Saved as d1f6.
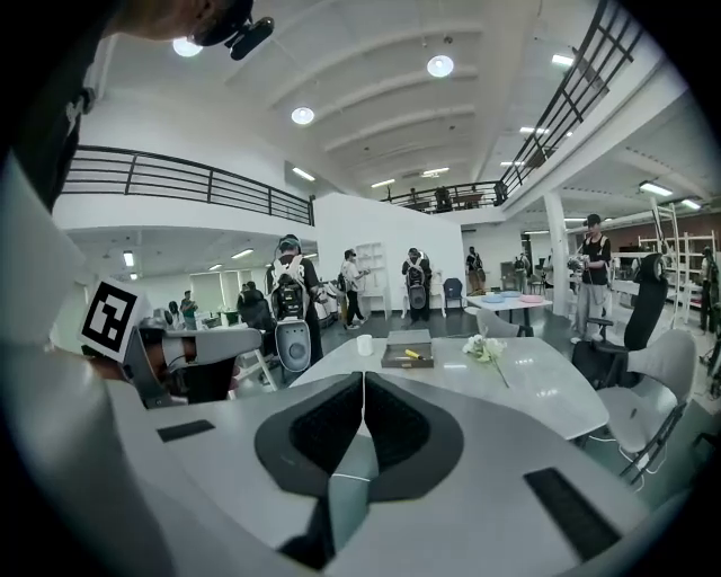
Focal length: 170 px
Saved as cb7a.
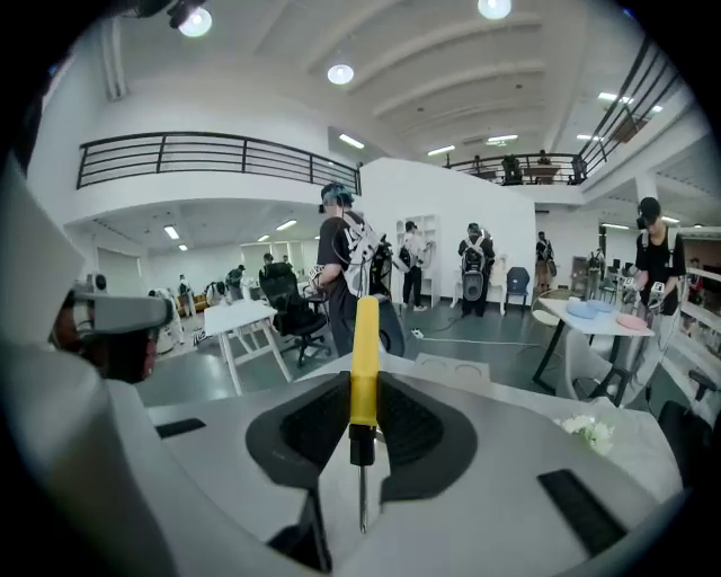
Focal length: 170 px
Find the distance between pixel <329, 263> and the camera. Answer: 100 centimeters
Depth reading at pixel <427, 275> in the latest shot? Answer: 347 centimeters
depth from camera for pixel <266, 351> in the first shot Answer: 174 centimeters
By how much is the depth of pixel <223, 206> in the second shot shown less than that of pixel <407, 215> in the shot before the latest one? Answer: 150 centimeters
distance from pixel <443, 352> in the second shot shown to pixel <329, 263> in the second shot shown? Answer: 169 centimeters
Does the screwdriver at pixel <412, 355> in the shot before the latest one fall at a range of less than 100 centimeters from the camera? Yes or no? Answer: yes
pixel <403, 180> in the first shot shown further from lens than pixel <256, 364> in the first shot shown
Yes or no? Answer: yes
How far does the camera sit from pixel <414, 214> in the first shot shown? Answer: 385 centimeters
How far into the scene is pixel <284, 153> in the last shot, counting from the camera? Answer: 280 centimeters
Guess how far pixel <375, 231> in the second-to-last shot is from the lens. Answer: 419 centimeters
